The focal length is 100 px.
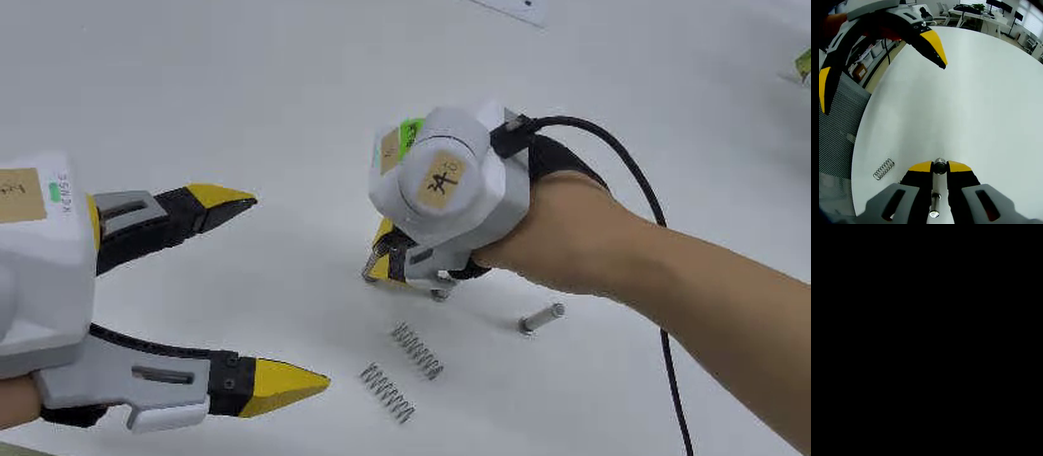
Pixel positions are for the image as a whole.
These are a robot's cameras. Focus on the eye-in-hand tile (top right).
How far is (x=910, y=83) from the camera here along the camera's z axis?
0.219 meters

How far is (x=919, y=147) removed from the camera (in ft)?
0.520

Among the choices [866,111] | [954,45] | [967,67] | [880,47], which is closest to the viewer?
[866,111]

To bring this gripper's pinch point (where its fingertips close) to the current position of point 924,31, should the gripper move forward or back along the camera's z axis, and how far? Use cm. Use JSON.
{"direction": "back", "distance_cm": 4.2}

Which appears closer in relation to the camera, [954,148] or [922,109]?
[954,148]

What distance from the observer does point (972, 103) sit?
0.185 meters

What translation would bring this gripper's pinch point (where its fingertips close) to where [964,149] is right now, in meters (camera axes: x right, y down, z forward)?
(0.040, -0.003, 0.028)

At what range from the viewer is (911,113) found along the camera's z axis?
186mm

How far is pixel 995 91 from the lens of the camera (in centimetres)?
19.3

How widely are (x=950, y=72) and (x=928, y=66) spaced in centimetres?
6.0

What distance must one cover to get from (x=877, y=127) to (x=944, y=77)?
0.183 metres

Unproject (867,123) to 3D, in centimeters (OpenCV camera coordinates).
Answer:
(-14.3, 2.5, 18.6)

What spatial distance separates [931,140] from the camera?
0.162 meters

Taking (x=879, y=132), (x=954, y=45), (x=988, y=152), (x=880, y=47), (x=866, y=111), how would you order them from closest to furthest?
(x=988, y=152) → (x=879, y=132) → (x=866, y=111) → (x=954, y=45) → (x=880, y=47)

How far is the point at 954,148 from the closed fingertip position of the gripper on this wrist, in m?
0.038

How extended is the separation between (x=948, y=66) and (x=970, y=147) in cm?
19.9

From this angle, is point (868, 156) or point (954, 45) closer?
point (868, 156)

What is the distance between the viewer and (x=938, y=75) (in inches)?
8.76

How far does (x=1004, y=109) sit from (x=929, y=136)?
17.0 centimetres

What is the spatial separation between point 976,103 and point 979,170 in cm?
13.0

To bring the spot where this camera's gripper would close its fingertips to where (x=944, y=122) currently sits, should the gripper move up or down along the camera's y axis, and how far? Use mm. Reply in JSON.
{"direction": "up", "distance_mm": 48}

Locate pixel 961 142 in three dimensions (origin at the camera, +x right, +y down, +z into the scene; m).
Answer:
(0.051, 0.053, 0.155)

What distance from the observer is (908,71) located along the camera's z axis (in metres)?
0.237

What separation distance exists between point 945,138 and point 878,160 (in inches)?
5.30

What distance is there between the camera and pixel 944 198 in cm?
11.6

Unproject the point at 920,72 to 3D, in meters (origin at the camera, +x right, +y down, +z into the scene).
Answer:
(-0.029, -0.100, 0.232)

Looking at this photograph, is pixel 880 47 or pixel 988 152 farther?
pixel 880 47
